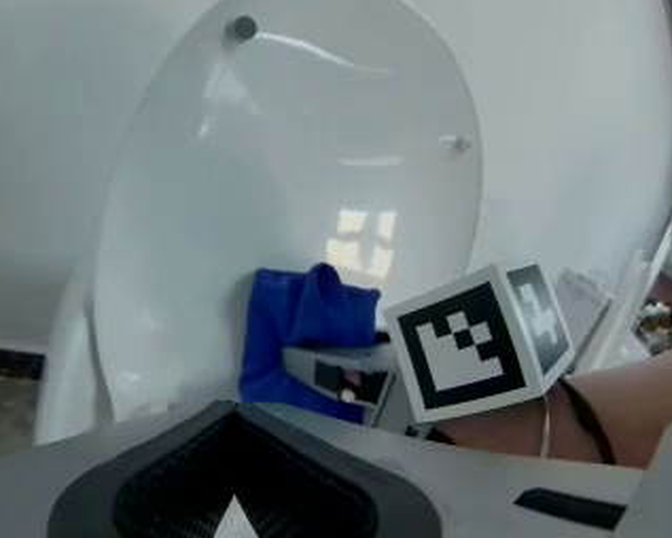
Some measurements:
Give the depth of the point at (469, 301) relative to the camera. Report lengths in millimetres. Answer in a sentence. Along the camera's viewing axis, the point at (469, 301) is 160 millimetres out.
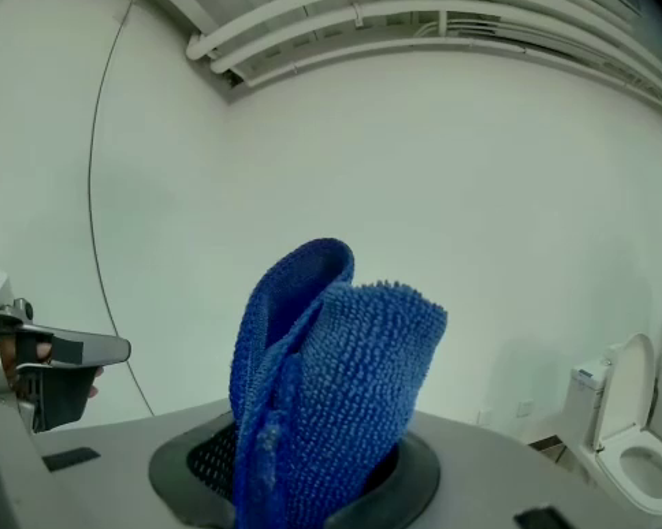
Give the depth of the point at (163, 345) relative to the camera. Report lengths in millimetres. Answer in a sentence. Along the camera's viewing axis, the point at (163, 345) is 545 millimetres out.
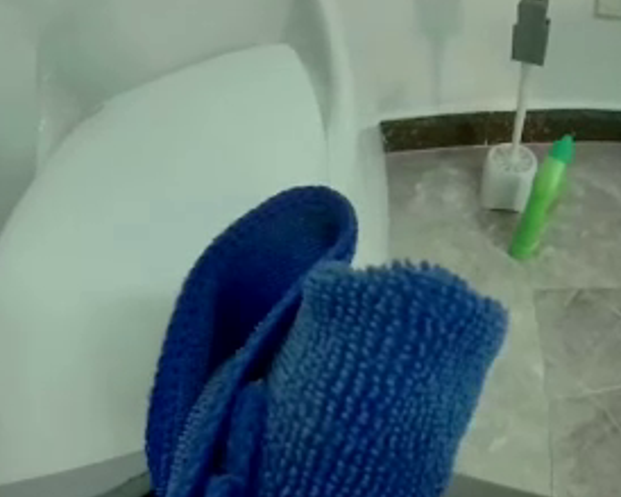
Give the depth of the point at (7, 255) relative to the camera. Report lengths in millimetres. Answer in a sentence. Along the camera's viewing axis, the point at (7, 255) is 267 millimetres out.
